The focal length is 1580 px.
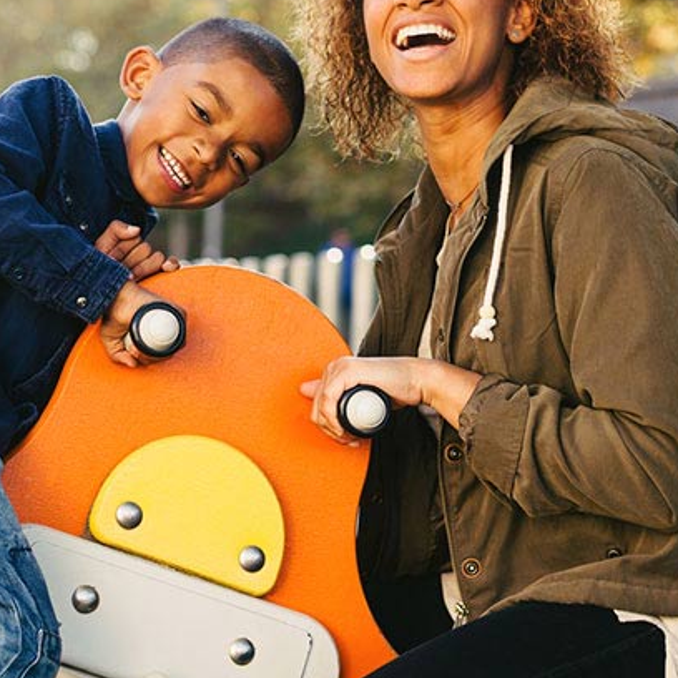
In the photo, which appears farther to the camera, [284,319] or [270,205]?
[270,205]

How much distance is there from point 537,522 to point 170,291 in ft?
2.29

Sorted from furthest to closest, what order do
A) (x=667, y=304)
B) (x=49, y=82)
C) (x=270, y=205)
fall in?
(x=270, y=205) > (x=49, y=82) > (x=667, y=304)

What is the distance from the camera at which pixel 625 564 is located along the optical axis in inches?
93.0

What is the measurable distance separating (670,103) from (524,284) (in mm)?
9743

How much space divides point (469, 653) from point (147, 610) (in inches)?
19.7

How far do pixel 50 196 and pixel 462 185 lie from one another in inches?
29.1

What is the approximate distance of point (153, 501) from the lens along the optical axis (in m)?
2.51

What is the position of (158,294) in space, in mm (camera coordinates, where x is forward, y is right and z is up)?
(2563, -292, 71)

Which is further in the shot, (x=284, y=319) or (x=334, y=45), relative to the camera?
(x=334, y=45)

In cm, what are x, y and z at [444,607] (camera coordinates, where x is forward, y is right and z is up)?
(282, 19, -47)

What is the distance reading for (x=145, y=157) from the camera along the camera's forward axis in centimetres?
277

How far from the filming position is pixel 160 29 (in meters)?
32.1

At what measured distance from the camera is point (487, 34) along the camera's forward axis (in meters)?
2.70

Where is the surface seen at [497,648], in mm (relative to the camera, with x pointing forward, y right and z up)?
(2299, 228, -444)

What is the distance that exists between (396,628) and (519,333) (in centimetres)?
64

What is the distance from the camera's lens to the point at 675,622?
235cm

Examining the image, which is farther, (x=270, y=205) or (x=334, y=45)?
(x=270, y=205)

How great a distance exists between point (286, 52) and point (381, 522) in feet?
2.81

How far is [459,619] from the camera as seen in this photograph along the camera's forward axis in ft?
9.05

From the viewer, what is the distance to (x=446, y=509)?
2.63 metres

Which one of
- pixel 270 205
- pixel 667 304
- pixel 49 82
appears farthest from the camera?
pixel 270 205

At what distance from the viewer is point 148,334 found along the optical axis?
7.93 ft
